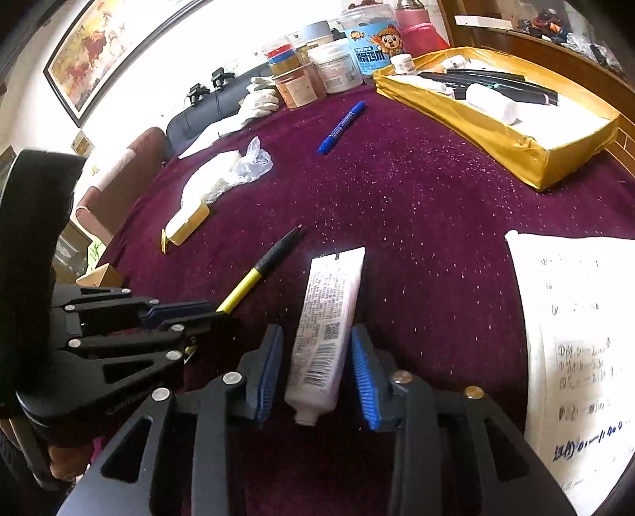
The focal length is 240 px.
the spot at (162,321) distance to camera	5.1 inches
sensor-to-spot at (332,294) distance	5.4 inches
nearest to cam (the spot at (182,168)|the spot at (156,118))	The spot at (182,168)
